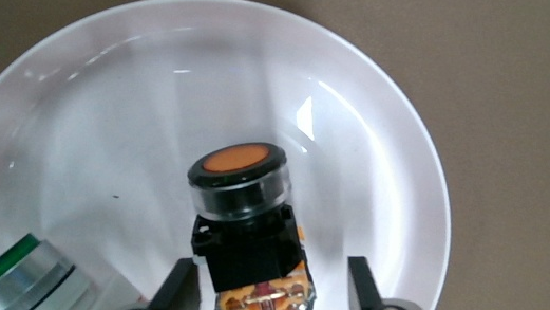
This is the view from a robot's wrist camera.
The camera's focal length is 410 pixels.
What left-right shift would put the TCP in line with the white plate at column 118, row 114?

Left 5.5 centimetres.

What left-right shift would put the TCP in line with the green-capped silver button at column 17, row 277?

Left 8.0 centimetres.

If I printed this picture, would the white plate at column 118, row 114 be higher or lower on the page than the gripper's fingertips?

Higher.

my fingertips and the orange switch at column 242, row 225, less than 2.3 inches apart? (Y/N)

Y.

